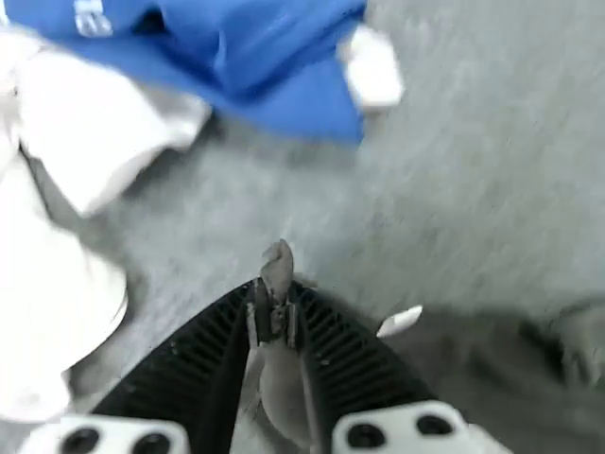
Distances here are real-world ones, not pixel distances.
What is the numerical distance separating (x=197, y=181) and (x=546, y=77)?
7.71 inches

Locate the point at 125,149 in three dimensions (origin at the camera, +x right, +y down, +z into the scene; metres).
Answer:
(-0.073, -0.031, 0.188)

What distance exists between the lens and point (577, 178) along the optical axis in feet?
0.780

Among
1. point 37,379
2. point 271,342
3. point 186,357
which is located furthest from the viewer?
point 37,379

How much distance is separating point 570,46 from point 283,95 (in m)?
0.166

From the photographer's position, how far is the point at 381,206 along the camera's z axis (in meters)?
0.232

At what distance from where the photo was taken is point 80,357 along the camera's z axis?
8.51 inches

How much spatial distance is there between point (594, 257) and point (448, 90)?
12.5 centimetres

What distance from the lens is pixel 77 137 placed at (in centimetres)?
18.8

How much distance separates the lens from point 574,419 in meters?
0.232

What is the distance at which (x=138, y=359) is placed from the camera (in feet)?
0.756

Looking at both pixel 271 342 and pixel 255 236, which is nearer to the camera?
pixel 271 342

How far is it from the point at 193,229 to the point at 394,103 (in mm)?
123

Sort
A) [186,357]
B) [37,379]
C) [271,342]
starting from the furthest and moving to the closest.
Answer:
[37,379]
[271,342]
[186,357]

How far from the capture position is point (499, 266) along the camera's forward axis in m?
0.239

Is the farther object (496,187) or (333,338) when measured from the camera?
(496,187)

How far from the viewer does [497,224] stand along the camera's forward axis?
0.779 feet

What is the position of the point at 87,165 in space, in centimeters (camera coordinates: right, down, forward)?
(-8.9, -2.4, 18.9)

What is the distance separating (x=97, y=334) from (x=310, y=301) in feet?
0.486

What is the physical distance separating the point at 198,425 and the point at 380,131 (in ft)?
0.604

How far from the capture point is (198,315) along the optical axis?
11.2cm

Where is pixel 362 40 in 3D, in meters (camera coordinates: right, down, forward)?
(0.035, -0.088, 0.209)
